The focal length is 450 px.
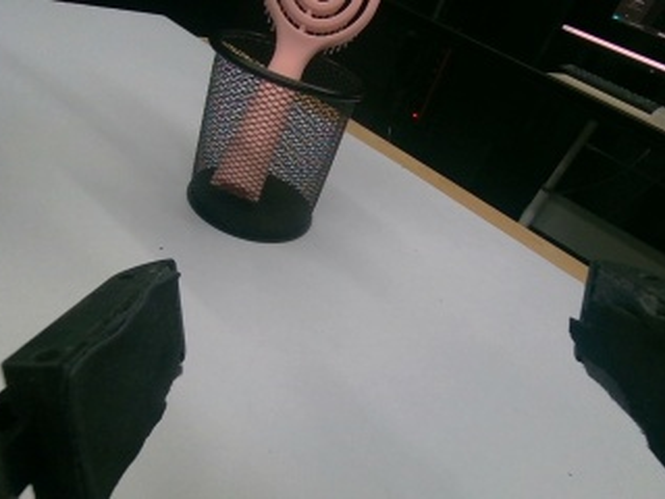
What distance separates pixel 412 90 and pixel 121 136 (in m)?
1.735

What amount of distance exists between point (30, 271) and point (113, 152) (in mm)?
124

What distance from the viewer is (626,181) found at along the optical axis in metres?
1.572

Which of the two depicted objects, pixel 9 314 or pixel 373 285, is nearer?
pixel 9 314

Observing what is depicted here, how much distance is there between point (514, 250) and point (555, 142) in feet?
4.510

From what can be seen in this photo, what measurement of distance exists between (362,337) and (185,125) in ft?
0.784

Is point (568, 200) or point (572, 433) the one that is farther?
point (568, 200)

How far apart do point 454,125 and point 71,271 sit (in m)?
1.771

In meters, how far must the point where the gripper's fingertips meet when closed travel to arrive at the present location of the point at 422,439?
0.118

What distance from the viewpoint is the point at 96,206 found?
25.0 cm

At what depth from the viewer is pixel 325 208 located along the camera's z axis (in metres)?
0.335

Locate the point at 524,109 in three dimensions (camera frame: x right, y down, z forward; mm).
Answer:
(689, -502, 1596)

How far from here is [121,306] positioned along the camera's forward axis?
72 mm

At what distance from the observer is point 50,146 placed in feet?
0.924

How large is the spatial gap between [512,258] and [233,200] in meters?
0.239

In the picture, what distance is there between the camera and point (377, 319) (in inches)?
9.93

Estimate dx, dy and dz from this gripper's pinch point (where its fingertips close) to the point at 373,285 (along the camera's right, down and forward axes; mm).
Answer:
(14, 16, 164)

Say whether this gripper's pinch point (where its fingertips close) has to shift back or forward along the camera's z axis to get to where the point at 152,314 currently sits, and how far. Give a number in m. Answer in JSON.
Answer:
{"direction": "back", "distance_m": 0.035}

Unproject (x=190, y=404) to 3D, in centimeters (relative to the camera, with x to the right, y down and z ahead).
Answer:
(-5.5, 6.0, 17.4)

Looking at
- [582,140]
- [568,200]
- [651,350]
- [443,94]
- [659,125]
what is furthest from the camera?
[443,94]

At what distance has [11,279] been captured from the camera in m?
0.194

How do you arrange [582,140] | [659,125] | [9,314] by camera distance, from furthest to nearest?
1. [582,140]
2. [659,125]
3. [9,314]

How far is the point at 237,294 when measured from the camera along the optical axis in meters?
0.232

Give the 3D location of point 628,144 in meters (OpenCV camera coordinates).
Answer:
(1.026, -0.364, 1.532)

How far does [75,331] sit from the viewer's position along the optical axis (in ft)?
0.211

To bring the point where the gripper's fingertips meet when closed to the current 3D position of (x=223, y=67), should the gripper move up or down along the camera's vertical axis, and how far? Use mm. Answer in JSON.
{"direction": "up", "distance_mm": 98}

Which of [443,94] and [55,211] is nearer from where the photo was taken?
[55,211]
